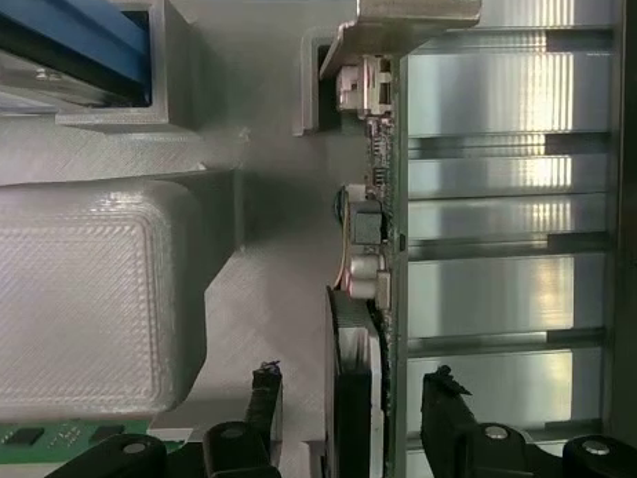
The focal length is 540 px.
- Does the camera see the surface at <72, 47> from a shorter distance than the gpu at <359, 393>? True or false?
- true
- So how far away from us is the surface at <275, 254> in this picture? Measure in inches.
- 8.2 inches
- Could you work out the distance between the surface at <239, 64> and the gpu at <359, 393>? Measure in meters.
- 0.125 meters
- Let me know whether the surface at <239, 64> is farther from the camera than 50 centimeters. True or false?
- false
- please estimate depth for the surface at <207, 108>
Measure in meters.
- 0.198 meters
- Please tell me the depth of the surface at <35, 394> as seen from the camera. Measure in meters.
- 0.066 meters
